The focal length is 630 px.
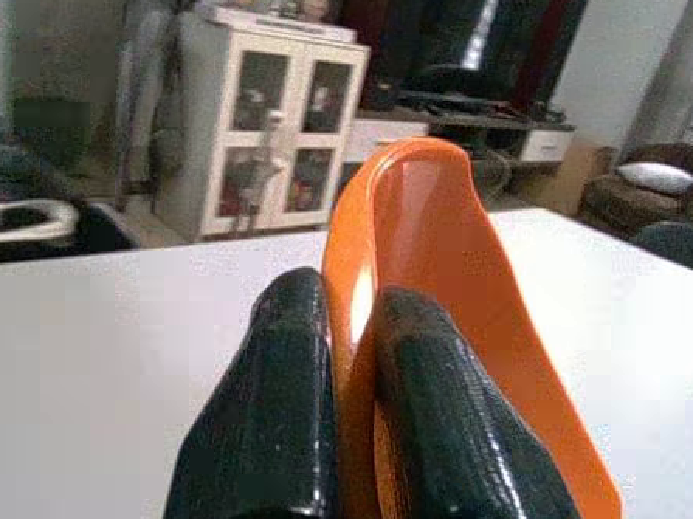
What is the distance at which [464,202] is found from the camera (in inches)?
6.74

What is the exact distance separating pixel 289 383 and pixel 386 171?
74 mm

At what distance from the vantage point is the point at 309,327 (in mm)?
77

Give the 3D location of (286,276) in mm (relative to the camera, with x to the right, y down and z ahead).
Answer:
(-9, 2, 89)

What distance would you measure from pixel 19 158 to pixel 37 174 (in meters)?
0.041

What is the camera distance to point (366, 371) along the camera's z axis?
0.273 feet

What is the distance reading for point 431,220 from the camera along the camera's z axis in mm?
168

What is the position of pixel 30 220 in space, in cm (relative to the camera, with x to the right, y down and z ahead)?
(-35.2, -4.3, 66.7)

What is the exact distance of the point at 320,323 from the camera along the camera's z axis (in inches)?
3.13

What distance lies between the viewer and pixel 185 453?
67 mm

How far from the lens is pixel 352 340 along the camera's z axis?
86 millimetres

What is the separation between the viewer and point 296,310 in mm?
80

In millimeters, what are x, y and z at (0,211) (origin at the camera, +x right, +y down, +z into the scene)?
(-377, -52, 651)

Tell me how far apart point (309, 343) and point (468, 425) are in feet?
0.067

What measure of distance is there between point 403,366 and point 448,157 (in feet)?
0.312

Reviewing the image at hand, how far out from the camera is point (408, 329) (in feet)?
0.252

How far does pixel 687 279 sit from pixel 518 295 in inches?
37.41
